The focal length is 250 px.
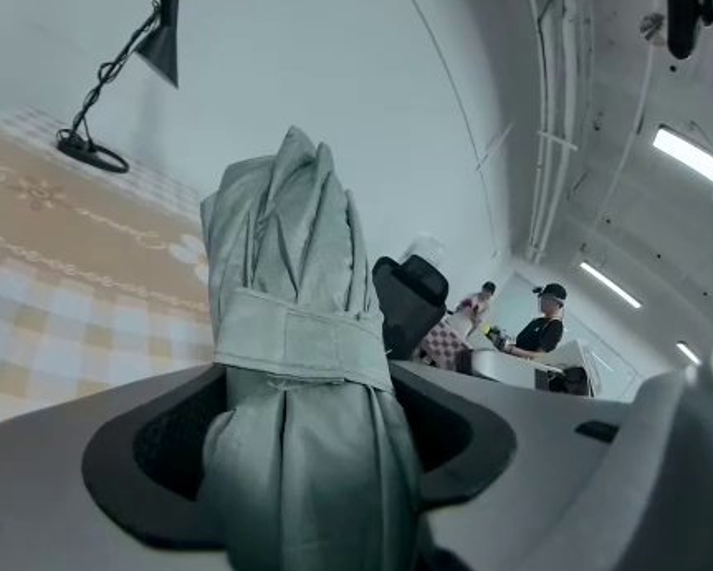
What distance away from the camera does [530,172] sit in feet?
8.527

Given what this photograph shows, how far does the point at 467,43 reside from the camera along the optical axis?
3.346 ft

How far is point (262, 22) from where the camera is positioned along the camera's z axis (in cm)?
49.5

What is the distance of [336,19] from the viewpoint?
614 millimetres

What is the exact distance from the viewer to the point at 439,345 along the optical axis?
2529 millimetres

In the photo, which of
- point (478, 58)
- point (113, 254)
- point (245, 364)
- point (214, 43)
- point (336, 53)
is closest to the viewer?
point (245, 364)

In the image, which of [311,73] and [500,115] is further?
[500,115]

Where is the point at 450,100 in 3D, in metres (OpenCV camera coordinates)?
(0.612, -1.058, 1.222)

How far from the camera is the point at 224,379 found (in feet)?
0.297

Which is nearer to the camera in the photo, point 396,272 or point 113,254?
point 113,254

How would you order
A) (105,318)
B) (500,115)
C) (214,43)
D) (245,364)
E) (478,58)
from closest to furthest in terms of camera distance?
(245,364), (105,318), (214,43), (478,58), (500,115)

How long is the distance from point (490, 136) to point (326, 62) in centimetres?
155.4

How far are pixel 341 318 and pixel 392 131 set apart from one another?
1.313 metres

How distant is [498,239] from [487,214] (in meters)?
0.857

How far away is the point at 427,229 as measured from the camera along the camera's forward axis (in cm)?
189.4

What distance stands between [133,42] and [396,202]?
1.440m

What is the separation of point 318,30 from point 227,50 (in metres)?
0.357

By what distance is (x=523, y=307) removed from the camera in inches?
157.91

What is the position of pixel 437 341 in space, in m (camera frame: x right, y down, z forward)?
(0.813, 0.570, 2.547)

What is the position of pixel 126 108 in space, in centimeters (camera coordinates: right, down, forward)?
(-68.4, -51.9, 42.8)

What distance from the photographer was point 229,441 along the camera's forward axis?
7.5 cm

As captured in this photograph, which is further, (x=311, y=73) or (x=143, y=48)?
(x=311, y=73)

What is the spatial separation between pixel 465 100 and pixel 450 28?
46.3 cm
